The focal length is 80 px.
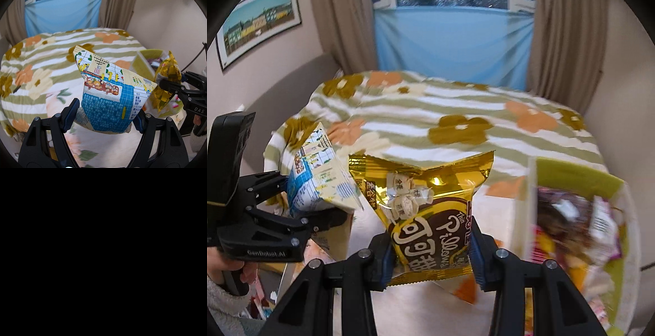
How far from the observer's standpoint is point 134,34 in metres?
1.159

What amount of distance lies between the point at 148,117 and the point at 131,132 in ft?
0.783

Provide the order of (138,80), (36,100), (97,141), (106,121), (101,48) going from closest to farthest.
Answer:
(106,121), (138,80), (97,141), (36,100), (101,48)

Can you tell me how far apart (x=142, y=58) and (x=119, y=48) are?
58.6 cm

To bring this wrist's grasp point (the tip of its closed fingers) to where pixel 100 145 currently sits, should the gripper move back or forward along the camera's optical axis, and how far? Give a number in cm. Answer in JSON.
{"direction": "forward", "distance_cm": 7.2}

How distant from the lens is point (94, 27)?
1.052 m

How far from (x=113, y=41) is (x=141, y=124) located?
0.938 metres

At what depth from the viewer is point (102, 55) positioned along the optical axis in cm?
69.7

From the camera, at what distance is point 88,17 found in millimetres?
1033

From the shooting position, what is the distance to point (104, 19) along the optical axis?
3.371 ft

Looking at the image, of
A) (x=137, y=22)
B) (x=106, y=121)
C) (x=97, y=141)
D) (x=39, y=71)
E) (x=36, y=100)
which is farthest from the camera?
(x=137, y=22)

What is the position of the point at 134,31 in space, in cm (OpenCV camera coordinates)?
(53.2, -82.6, 113.5)

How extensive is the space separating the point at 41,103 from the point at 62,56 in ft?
1.425

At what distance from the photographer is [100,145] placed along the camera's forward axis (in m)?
0.201

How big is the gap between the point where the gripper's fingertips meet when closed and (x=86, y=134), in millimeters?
185

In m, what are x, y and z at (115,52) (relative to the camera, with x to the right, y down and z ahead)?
(0.124, -0.267, 0.768)

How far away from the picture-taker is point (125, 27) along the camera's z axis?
1245mm

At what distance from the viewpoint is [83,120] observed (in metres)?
0.085

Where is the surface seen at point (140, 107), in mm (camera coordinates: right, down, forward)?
(37, 28, 70)

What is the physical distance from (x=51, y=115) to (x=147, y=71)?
0.403 m

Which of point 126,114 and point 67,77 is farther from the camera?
point 67,77

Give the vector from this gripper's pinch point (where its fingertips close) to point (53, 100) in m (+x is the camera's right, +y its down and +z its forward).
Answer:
(-0.194, 0.049, 0.131)

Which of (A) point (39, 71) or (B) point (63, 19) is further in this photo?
(B) point (63, 19)

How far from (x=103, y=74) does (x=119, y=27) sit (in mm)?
1569

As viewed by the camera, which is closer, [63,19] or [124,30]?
[63,19]

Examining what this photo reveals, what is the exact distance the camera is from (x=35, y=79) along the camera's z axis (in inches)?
18.65

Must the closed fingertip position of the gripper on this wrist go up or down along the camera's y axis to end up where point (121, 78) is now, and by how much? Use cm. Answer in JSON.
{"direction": "up", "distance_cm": 3.6}
